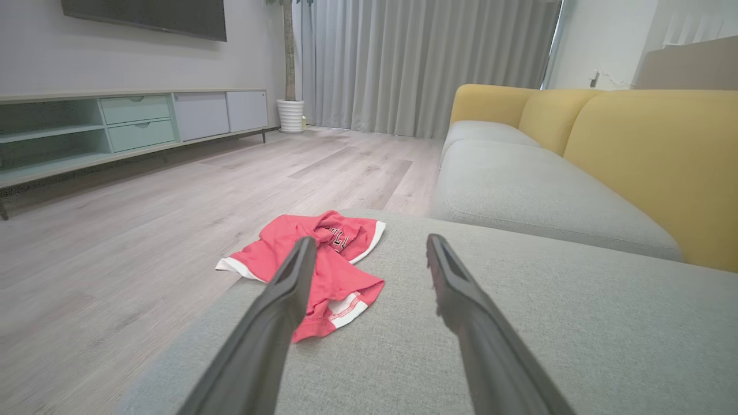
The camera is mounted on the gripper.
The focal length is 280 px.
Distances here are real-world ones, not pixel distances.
How distant is the spot at pixel (598, 344) from the spot at pixel (601, 33)?
=> 2.63 metres
Give the depth of the spot at pixel (181, 217) relative to the camera.
=> 1.29 metres
I need the actual distance from the spot at pixel (96, 23) to the spot at pixel (268, 139), not the on-screen one.
=> 1.60 metres
